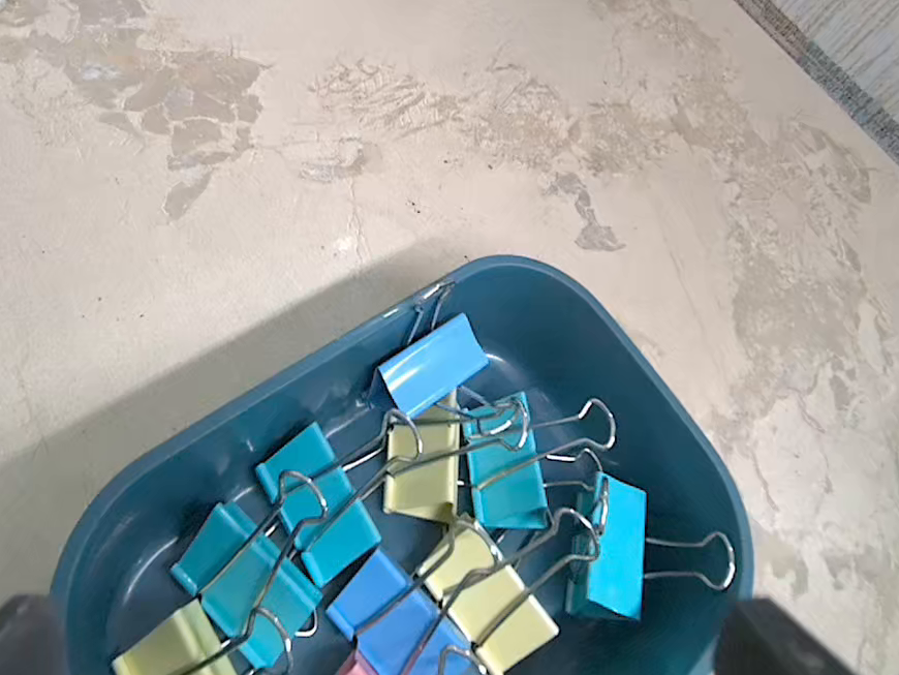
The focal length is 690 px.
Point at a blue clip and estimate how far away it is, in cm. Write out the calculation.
Pixel: (426, 372)
Edge pixels: (391, 395), (476, 340)
Apparent span = √((476 - 391)² + (395 - 340)²) = 101 px
Physical span ≈ 4.7 cm
Depth = focal length × physical span / apparent span = 690 × 4.7 / 101 = 32.1 cm
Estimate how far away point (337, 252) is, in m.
0.364
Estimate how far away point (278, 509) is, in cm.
25.2
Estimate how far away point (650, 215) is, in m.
0.450
